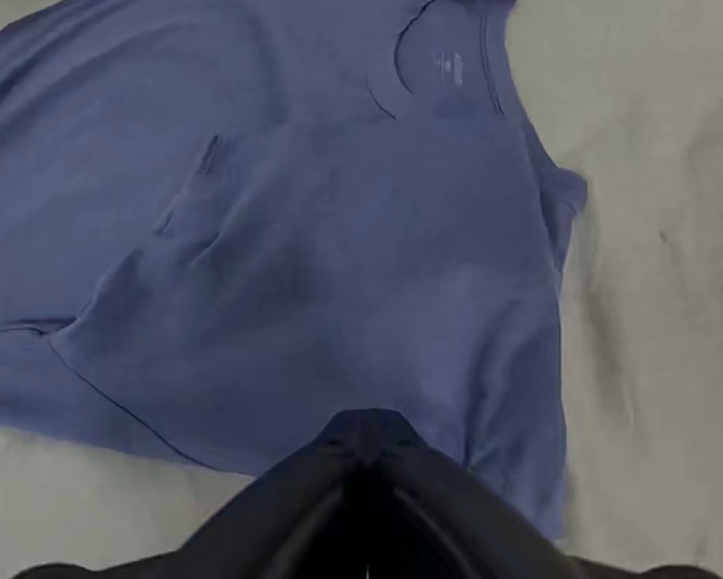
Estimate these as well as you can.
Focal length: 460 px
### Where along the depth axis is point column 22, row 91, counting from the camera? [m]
0.312 m.

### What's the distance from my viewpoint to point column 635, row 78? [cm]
22.6 cm.

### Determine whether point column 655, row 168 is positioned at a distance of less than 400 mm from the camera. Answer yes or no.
Yes.

